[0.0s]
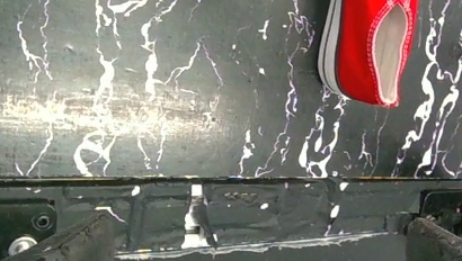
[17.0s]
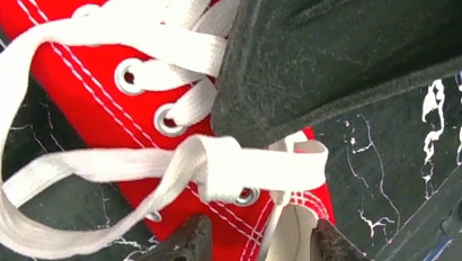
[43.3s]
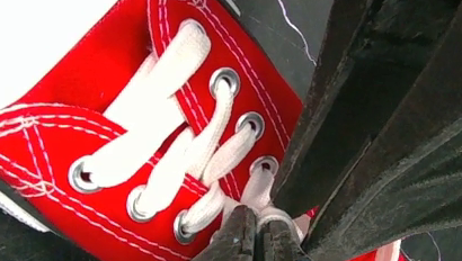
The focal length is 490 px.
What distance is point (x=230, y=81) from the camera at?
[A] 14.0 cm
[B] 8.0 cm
[A] 14.0 cm
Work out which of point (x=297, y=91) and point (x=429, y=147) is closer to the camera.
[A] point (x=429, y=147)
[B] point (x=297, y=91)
[A] point (x=429, y=147)
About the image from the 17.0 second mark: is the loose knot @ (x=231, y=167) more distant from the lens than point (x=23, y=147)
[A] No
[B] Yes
[A] No
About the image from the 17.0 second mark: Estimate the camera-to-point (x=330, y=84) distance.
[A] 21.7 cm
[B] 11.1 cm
[B] 11.1 cm
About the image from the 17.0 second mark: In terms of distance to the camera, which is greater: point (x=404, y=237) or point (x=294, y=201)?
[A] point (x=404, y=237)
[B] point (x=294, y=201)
[A] point (x=404, y=237)
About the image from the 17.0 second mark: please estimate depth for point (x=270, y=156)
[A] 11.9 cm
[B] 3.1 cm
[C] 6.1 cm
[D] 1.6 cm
[A] 11.9 cm
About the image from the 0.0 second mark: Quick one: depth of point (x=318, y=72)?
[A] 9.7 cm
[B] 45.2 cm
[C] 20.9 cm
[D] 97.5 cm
[B] 45.2 cm
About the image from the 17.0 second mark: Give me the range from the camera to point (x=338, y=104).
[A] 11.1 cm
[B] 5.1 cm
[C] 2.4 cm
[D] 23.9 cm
[A] 11.1 cm
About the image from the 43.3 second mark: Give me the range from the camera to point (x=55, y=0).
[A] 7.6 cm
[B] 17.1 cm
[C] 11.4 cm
[C] 11.4 cm
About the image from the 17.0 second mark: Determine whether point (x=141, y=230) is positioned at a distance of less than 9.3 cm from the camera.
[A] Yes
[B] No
[B] No
